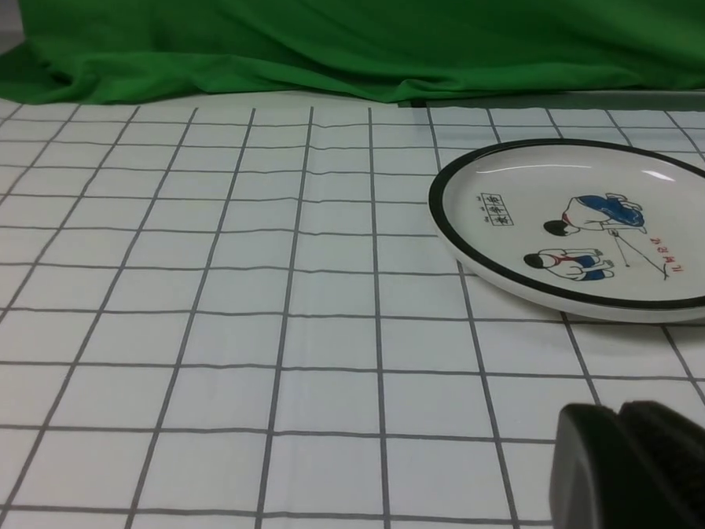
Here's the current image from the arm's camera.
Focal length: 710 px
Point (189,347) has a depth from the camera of 331 mm.
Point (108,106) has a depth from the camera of 565 mm.
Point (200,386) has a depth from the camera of 309 mm.
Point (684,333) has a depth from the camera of 349 mm.
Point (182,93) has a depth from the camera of 587 mm.
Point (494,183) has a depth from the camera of 455 mm.
